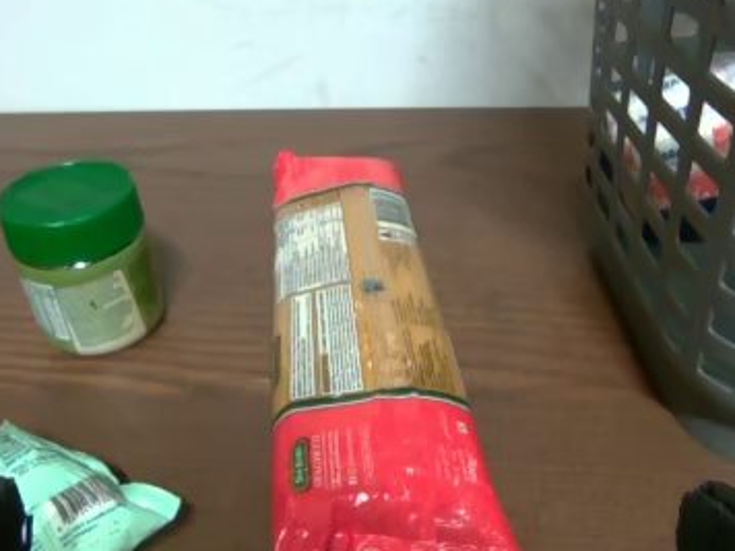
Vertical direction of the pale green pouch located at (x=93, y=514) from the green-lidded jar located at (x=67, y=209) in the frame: down
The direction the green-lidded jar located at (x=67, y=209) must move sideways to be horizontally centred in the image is right.
